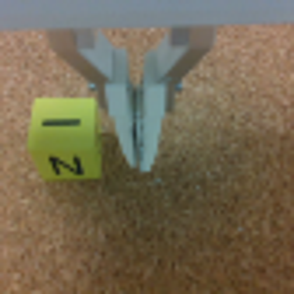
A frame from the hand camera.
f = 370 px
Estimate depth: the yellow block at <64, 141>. 7.5 in
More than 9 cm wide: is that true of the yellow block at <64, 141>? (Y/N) N
